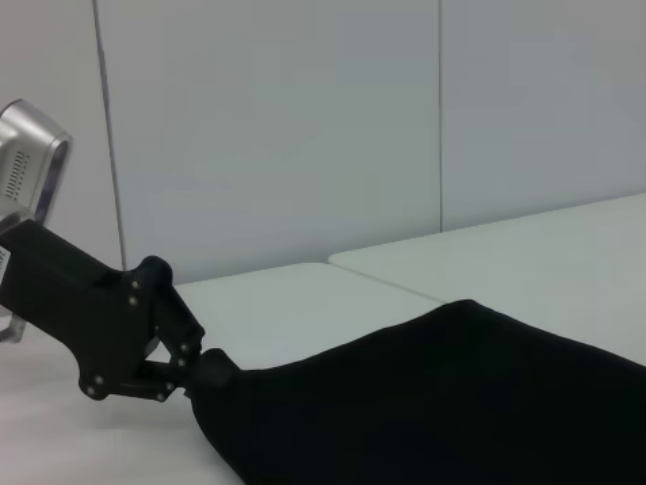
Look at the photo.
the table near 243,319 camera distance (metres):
0.700
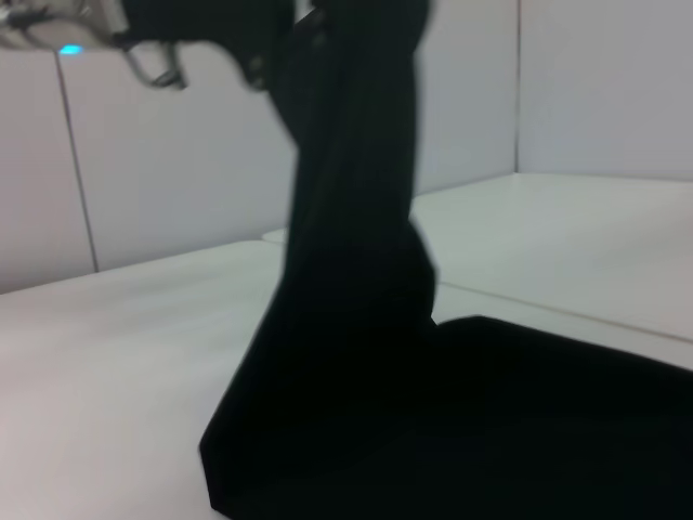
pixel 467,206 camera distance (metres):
0.988
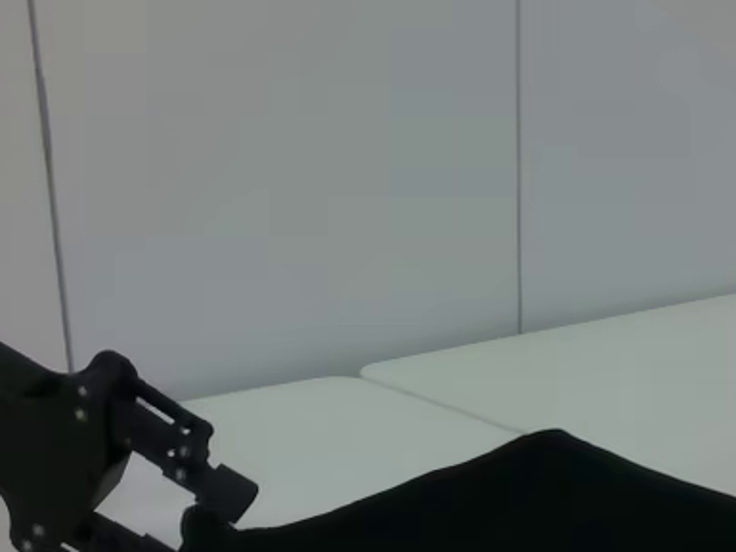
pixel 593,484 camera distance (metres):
0.604
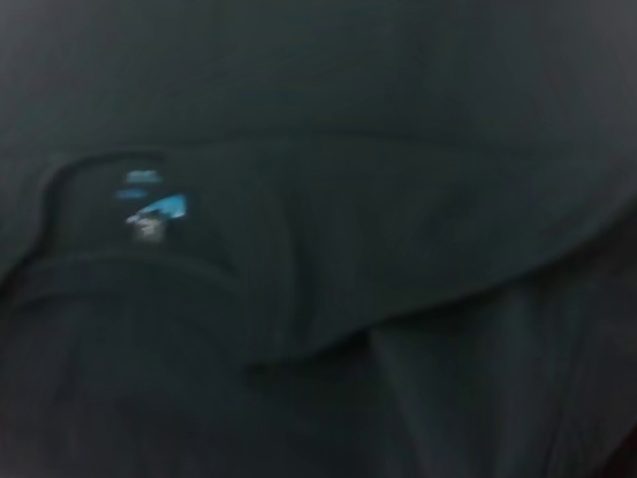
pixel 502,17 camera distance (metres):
0.324
